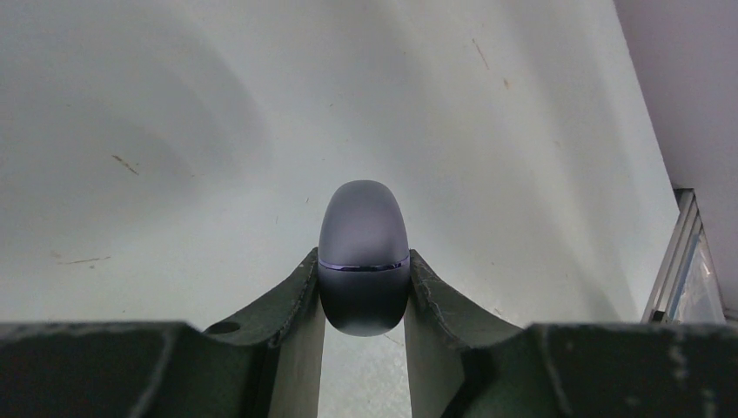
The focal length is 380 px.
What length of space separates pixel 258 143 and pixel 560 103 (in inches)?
11.31

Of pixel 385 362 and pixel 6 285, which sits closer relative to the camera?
pixel 6 285

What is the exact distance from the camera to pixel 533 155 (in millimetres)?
313

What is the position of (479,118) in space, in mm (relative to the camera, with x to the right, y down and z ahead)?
(78, -66, 273)

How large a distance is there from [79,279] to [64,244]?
0.55 inches

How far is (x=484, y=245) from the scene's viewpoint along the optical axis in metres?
0.276

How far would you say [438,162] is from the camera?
0.248 m

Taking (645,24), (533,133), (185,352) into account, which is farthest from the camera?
(645,24)

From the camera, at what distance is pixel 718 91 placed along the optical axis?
17.89 inches

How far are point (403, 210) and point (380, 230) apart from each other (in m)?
0.122

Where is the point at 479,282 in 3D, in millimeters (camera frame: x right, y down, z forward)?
(78, 53, 272)

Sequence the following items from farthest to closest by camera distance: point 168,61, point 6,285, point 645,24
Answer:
point 645,24 → point 168,61 → point 6,285

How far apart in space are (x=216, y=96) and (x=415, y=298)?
12.6 cm

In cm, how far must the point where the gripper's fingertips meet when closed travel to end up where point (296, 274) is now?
4.1

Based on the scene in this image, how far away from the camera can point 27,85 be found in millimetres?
130

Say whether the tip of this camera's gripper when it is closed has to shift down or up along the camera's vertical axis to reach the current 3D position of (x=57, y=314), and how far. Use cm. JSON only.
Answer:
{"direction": "down", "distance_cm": 1.9}

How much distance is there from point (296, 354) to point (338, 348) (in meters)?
0.123

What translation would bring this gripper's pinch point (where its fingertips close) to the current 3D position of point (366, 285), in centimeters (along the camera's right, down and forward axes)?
(0.0, 0.2, -4.7)

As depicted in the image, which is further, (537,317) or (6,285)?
(537,317)

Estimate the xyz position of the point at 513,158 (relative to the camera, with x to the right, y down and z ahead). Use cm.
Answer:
(11.3, -4.1, 29.7)

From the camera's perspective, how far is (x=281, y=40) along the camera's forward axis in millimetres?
185

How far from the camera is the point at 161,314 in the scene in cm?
15.3

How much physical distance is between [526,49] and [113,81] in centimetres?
29.3

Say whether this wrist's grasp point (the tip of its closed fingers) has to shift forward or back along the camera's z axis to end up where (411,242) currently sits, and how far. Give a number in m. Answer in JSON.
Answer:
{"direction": "forward", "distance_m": 0.084}

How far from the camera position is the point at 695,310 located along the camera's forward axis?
0.557 metres

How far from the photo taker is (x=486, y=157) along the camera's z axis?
0.912ft

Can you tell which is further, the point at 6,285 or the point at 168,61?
the point at 168,61
